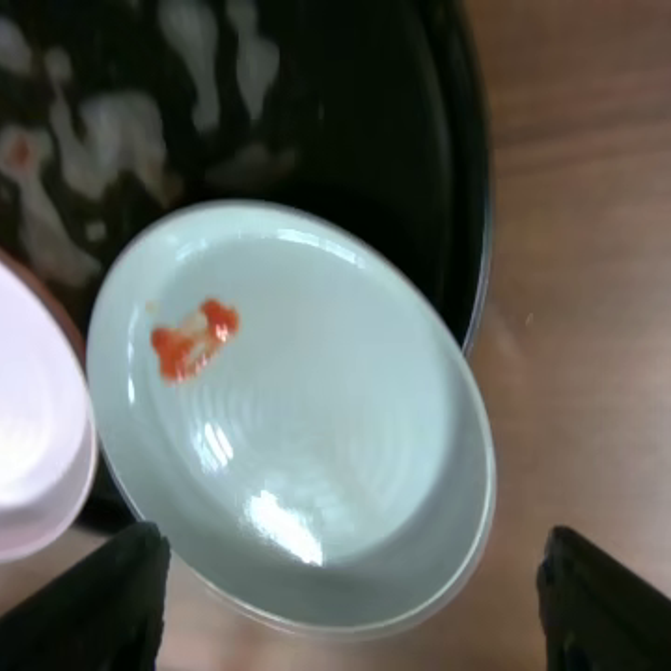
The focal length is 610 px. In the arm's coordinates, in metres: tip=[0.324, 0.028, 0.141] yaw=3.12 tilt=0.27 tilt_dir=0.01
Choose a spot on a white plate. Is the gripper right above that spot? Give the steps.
White plate: at (302, 459)
Going straight down, the gripper lands at: (457, 270)
Error right in the picture ~ -0.062 m
Error up in the picture ~ -0.096 m
Picture right, in the arm's axes = (cos(yaw), sin(yaw)) = (cos(3.12), sin(3.12)) = (-1.000, 0.022)
Picture up, in the arm's axes = (-sin(yaw), cos(yaw)) = (-0.022, -1.000)
Move = error right * picture right + error up * picture up = -0.062 * (-1.000, 0.022) + (-0.096) * (-0.022, -1.000) = (0.064, 0.095) m
Target = tip + move = (0.324, 0.028) + (0.064, 0.095) = (0.388, 0.123) m
Distance to move = sqrt(0.064**2 + 0.095**2) = 0.115 m
Lined up (within 0.02 m)? 0.115 >= 0.02, so no
